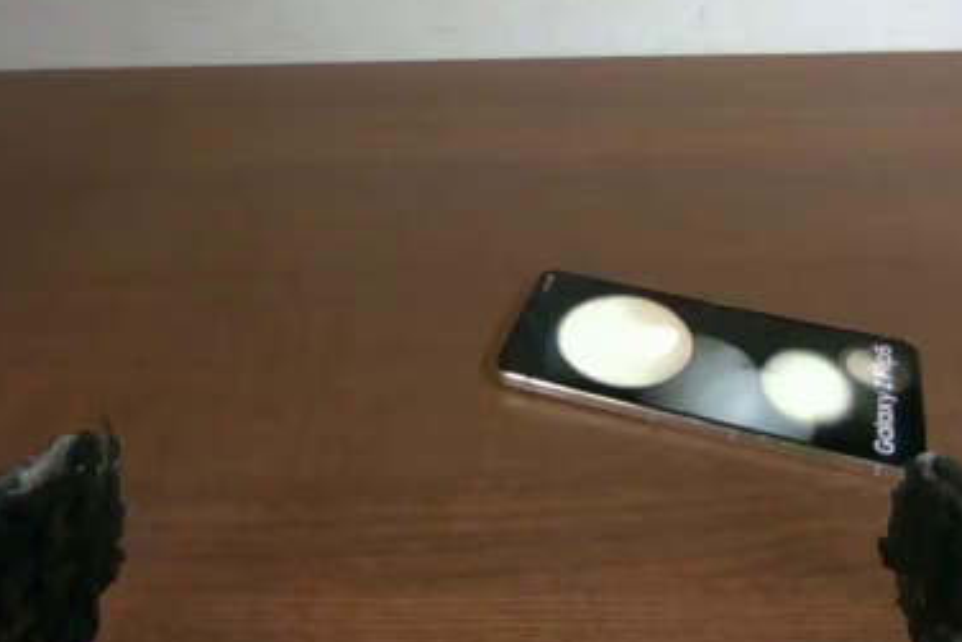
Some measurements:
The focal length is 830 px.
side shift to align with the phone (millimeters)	right 88
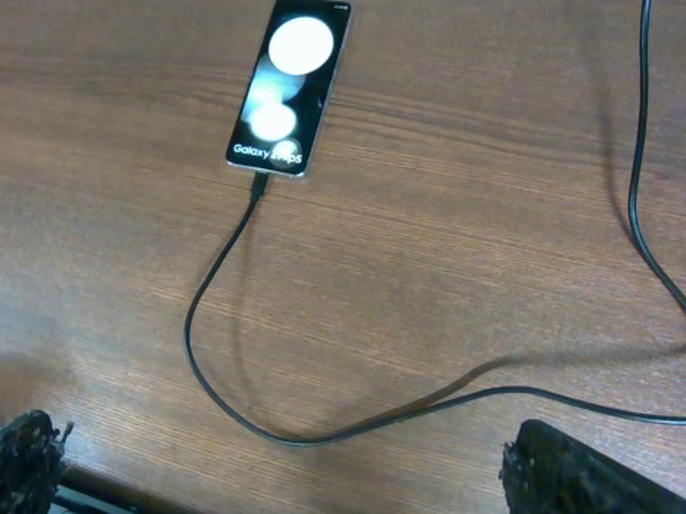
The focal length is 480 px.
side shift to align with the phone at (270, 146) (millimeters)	left 17
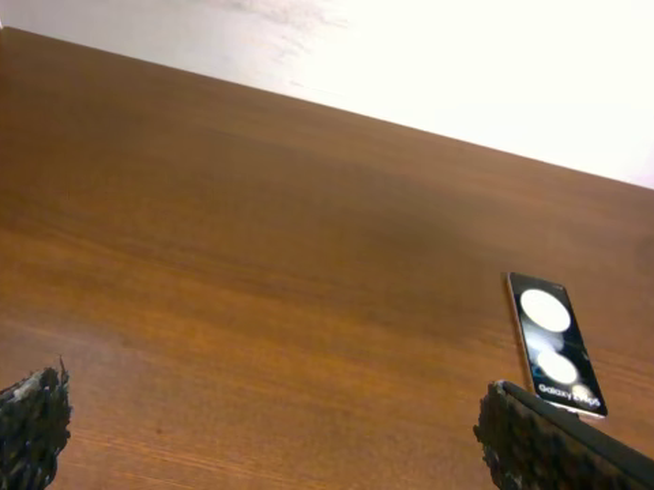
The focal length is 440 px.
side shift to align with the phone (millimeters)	right 278
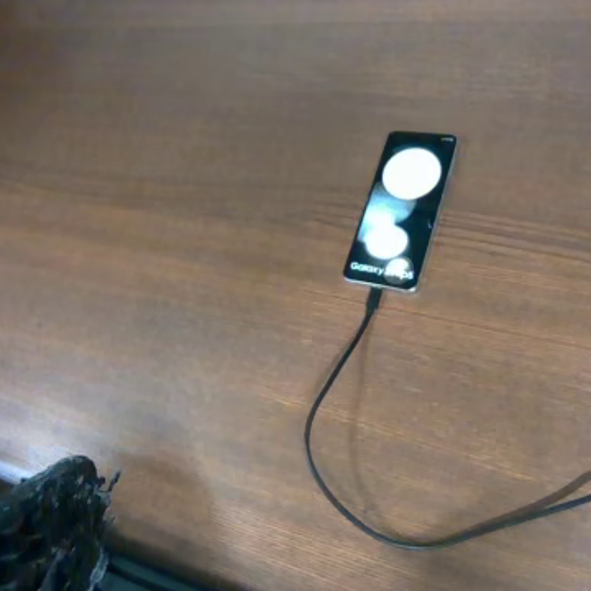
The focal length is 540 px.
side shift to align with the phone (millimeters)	right 34
